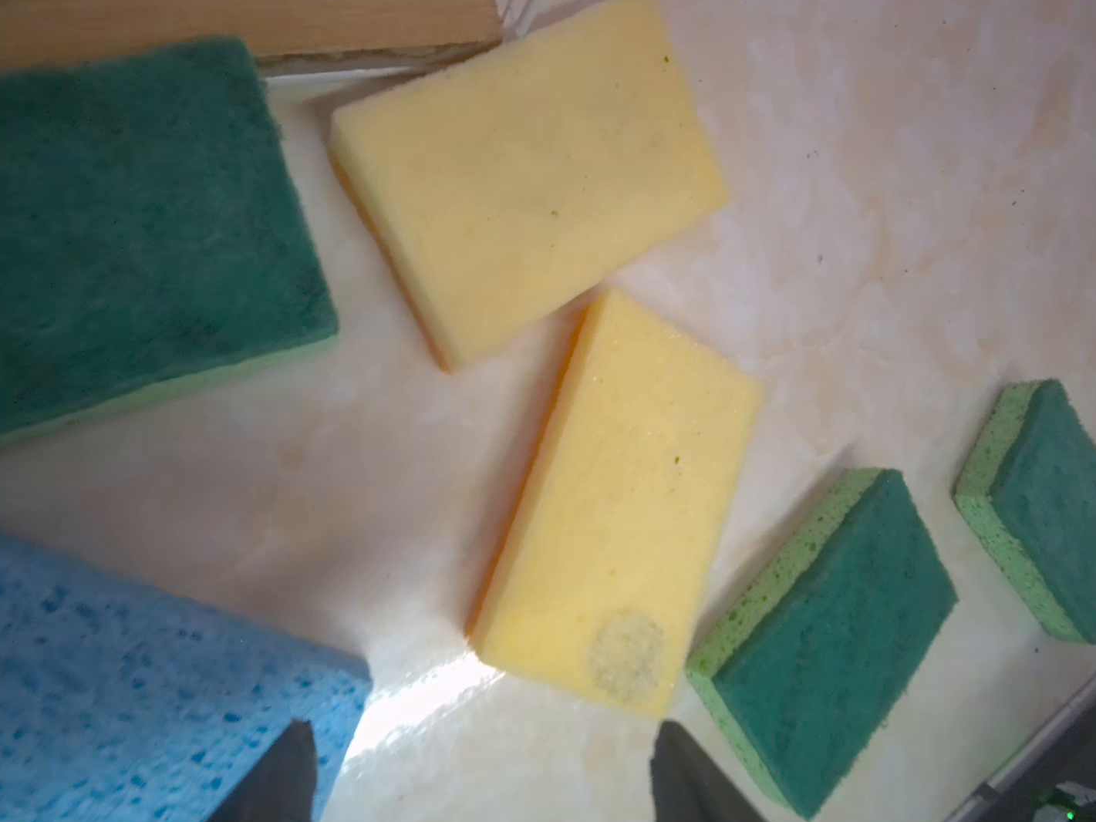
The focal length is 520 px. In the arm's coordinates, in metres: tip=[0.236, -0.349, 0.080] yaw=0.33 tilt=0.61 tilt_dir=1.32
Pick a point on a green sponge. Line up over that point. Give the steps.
Green sponge: pixel (15, 249)
Where the gripper would land: (404, 636)
Offset right in the picture ≈ -0.088 m
Offset up in the picture ≈ 0.091 m
Picture right, in the arm's axes = (cos(yaw), sin(yaw)) = (cos(0.33), sin(0.33)) = (0.946, 0.324)
Picture up, in the arm's axes = (-sin(yaw), cos(yaw)) = (-0.324, 0.946)
Move = offset right × picture right + offset up × picture up = -0.088 × (0.946, 0.324) + 0.091 × (-0.324, 0.946) = (-0.113, 0.058) m
Goal = tip + move = (0.236, -0.349) + (-0.113, 0.058) = (0.123, -0.291) m
Length of the move = √((-0.113)² + 0.058²) = 0.127 m
Lined up before the move (within 0.02 m)? 0.127 ≥ 0.02, so no
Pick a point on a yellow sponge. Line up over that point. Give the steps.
Yellow sponge: pixel (616, 506)
Where the gripper would land: (404, 636)
Offset right in the picture ≈ 0.062 m
Offset up in the picture ≈ 0.037 m
Picture right, in the arm's axes = (cos(yaw), sin(yaw)) = (cos(0.33), sin(0.33)) = (0.946, 0.324)
Picture up, in the arm's axes = (-sin(yaw), cos(yaw)) = (-0.324, 0.946)
Move = offset right × picture right + offset up × picture up = 0.062 × (0.946, 0.324) + 0.037 × (-0.324, 0.946) = (0.047, 0.055) m
Goal = tip + move = (0.236, -0.349) + (0.047, 0.055) = (0.283, -0.294) m
Length of the move = √(0.047² + 0.055²) = 0.072 m
Lined up before the move (within 0.02 m)? 0.072 ≥ 0.02, so no
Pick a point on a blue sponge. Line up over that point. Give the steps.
Blue sponge: pixel (1, 698)
Where the gripper would land: (404, 636)
Offset right in the picture ≈ -0.093 m
Offset up in the picture ≈ 0.000 m
Picture right, in the arm's axes = (cos(yaw), sin(yaw)) = (cos(0.33), sin(0.33)) = (0.946, 0.324)
Picture up, in the arm's axes = (-sin(yaw), cos(yaw)) = (-0.324, 0.946)
Move = offset right × picture right + offset up × picture up = -0.093 × (0.946, 0.324) + 0.000 × (-0.324, 0.946) = (-0.088, -0.030) m
Goal = tip + move = (0.236, -0.349) + (-0.088, -0.030) = (0.148, -0.379) m
Length of the move = √((-0.088)² + (-0.030)²) = 0.093 m
Lined up before the move (within 0.02 m)? 0.093 ≥ 0.02, so no
